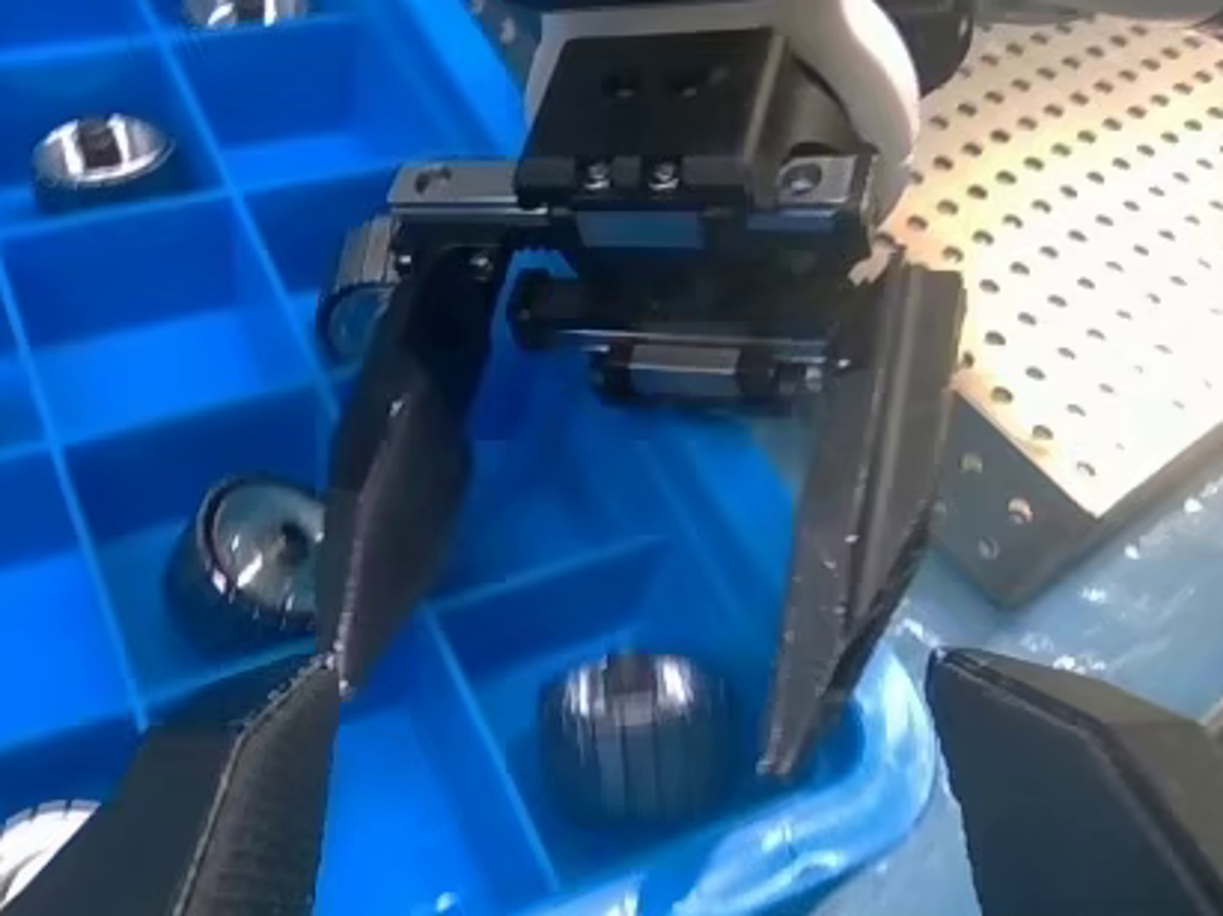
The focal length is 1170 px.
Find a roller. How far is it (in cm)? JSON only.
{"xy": [614, 730], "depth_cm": 20.3}
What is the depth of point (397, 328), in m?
0.187
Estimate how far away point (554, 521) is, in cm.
24.4
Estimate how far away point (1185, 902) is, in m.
0.067
